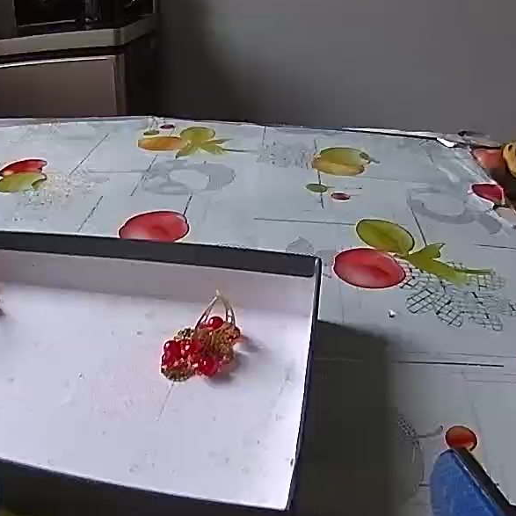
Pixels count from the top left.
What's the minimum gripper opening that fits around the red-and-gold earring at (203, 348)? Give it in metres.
0.031 m.

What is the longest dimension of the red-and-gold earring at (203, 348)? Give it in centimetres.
4.8 cm.

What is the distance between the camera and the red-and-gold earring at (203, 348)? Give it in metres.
0.284 m.

